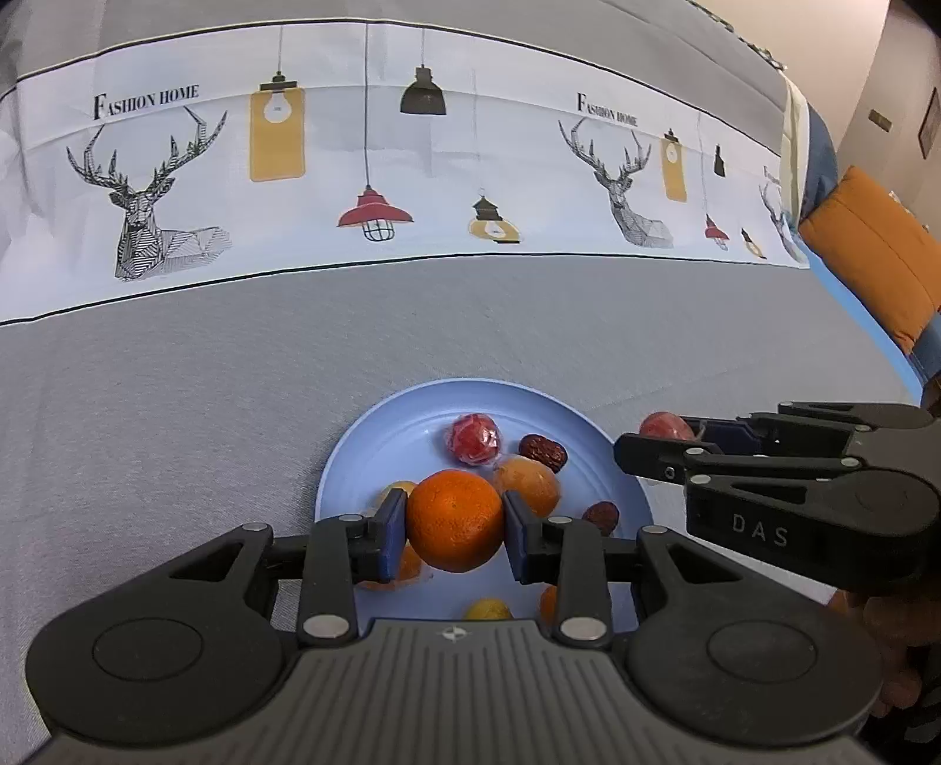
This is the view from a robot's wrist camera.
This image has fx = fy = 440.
the red fruit at (471, 436) width	3.2 cm
the light blue plate depth estimate	26.7 cm
the red fruit at (471, 436) depth from viewpoint	25.9 cm
